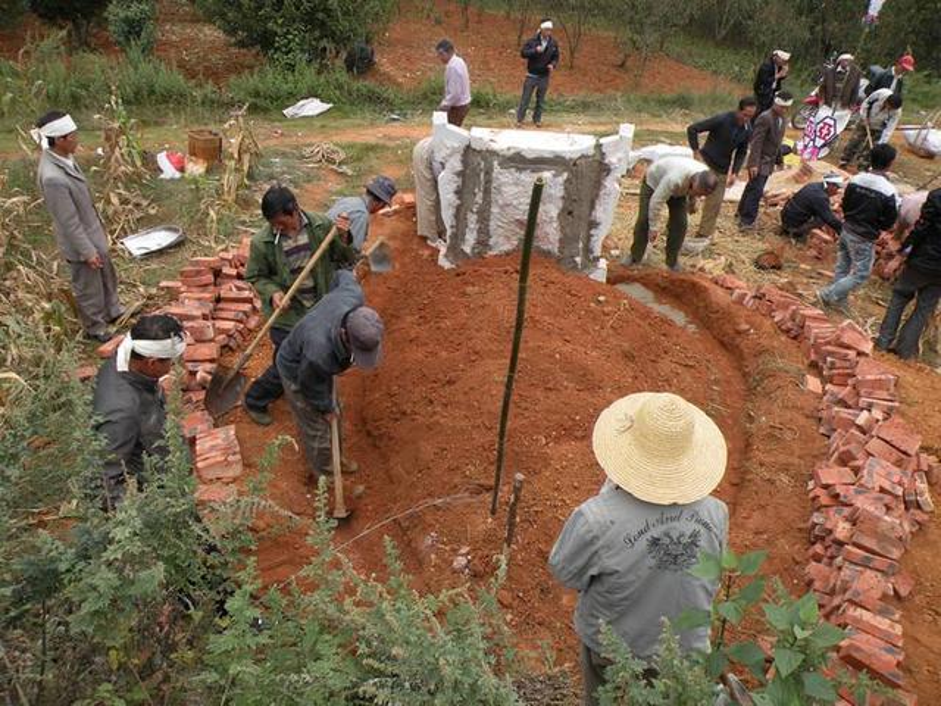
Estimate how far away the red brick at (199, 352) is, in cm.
509.4
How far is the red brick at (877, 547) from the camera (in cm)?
378.7
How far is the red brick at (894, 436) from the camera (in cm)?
447.7
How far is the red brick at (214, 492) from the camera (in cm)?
419.5
